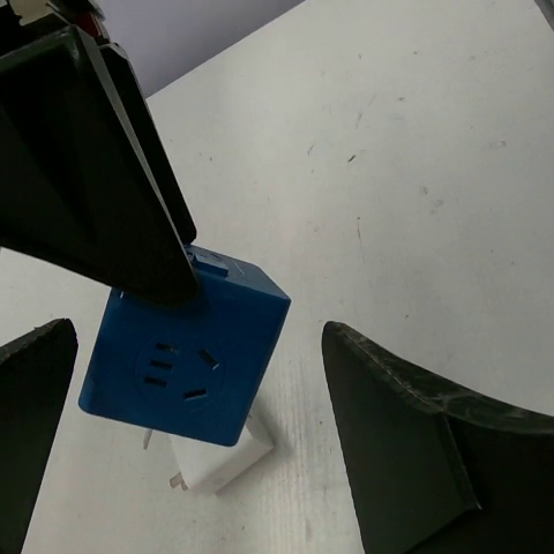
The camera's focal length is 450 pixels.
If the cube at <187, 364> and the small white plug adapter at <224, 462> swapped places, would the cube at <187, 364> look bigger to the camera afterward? no
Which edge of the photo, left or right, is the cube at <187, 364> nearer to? left
